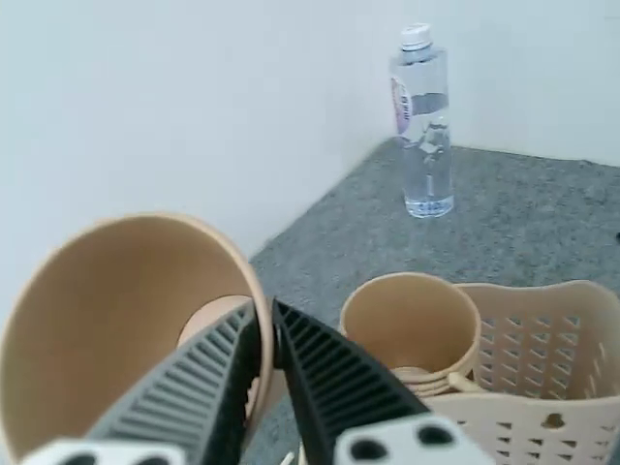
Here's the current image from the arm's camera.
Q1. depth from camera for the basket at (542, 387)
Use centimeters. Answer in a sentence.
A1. From the viewpoint of this photo, the basket at (542, 387) is 30.3 cm away.

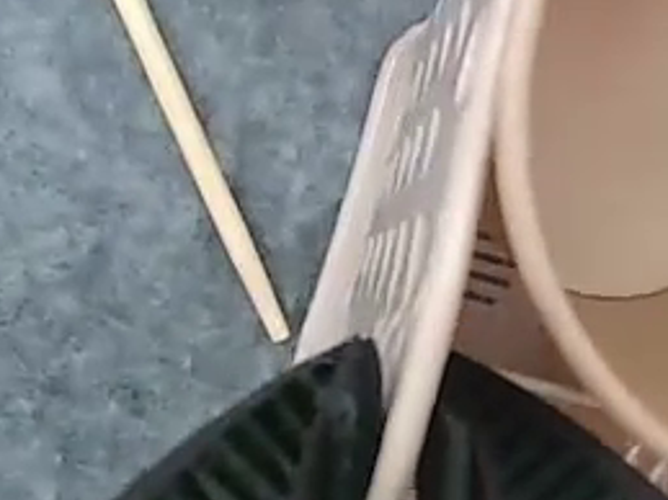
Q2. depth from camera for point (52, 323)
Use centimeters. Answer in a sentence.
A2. From the viewpoint of this photo, point (52, 323) is 24.7 cm away.

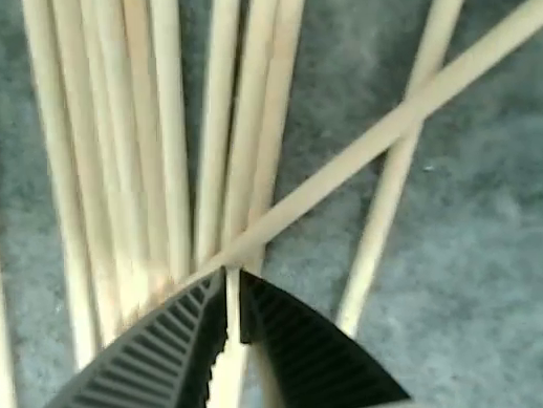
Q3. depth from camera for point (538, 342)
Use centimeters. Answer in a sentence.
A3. From the viewpoint of this photo, point (538, 342) is 13.2 cm away.

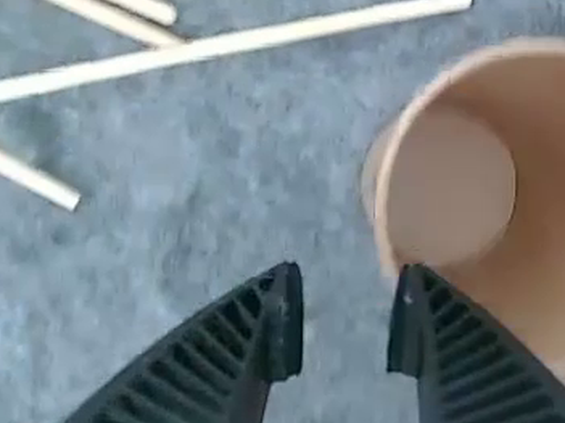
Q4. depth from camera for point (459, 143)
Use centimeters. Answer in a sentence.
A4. From the viewpoint of this photo, point (459, 143) is 23.9 cm away.

